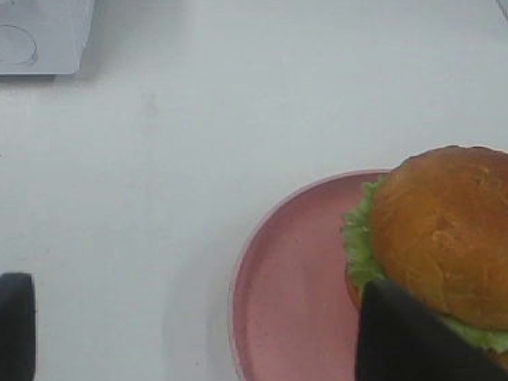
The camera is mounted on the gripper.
the pink plate at <290, 321> distance along gripper axis (centimetres) = 20
claw tip to the burger at <470, 232> distance (centimetres) = 22
the pink plate at <290, 321> side relative to gripper (left/right) = right
